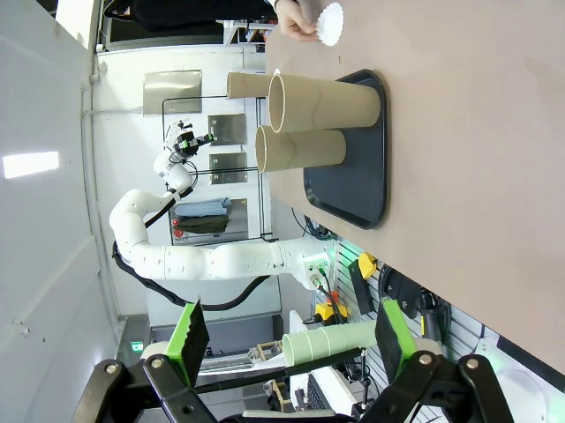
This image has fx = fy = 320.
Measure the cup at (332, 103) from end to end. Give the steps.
Actual span ≈ 17.1 cm
Endpoints: (268, 103), (380, 103)
Apparent span = 380 − 268 = 112 px
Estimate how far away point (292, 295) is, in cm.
420.1
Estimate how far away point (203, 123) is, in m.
4.120
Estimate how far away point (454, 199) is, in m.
0.341
